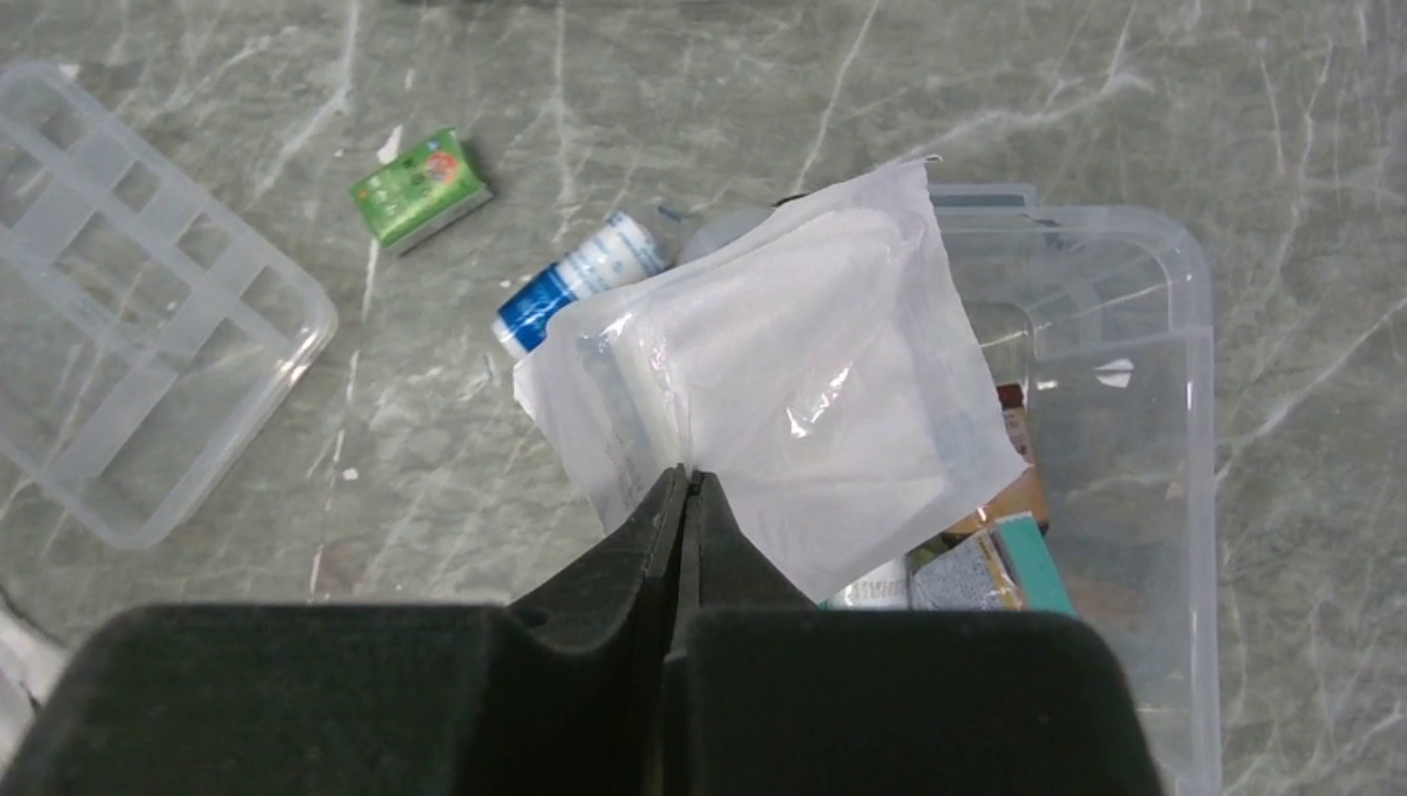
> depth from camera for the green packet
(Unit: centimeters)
The range from the camera to the green packet is 34.0 cm.
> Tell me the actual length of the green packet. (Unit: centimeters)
Lengthwise, the green packet comes in at around 5.6 cm.
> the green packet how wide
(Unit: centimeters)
For the green packet, the width is 3.8 cm.
